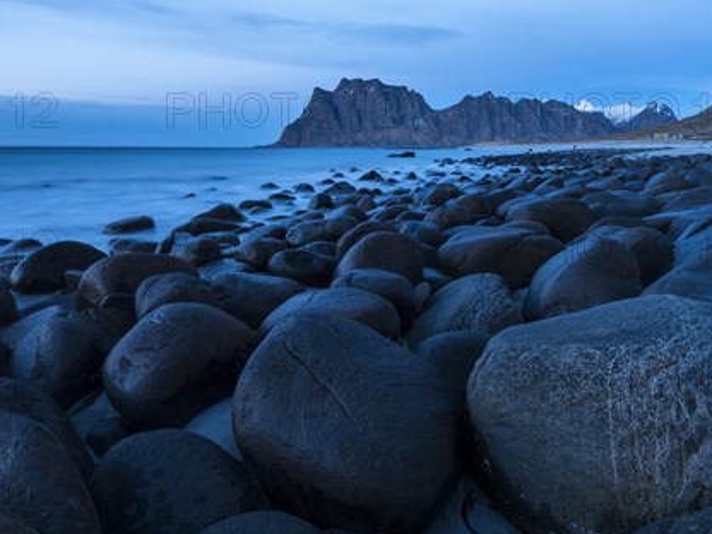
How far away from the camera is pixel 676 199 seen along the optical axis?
7971 millimetres

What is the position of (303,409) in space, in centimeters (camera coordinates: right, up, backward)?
(-19, -52, -221)

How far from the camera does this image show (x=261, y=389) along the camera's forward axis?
2.31 metres

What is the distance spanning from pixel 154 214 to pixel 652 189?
10.0m

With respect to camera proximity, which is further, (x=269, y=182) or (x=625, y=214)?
(x=269, y=182)

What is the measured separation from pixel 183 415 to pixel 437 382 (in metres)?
1.30

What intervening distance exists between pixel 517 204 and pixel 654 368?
5727 mm

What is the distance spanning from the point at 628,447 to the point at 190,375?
6.38 feet

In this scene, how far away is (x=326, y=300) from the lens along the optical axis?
349cm

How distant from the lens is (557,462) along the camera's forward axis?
2.00m

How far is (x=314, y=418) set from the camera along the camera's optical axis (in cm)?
218

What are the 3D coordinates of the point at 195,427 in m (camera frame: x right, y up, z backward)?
(-0.77, -0.76, -2.88)

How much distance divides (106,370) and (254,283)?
4.89ft

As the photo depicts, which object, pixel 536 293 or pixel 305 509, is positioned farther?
pixel 536 293

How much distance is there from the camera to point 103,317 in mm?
4004

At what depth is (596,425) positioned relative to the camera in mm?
1953

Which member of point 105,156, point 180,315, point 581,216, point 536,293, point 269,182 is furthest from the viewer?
point 105,156

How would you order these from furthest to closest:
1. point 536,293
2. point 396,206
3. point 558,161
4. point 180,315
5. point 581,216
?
point 558,161 → point 396,206 → point 581,216 → point 536,293 → point 180,315

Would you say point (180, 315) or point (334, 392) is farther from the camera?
point (180, 315)

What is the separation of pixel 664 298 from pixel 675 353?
17.0 inches

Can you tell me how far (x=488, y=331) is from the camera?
343 cm

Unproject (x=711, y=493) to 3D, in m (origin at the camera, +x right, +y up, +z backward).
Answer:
(1.05, -0.67, -1.83)

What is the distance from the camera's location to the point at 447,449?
224 centimetres
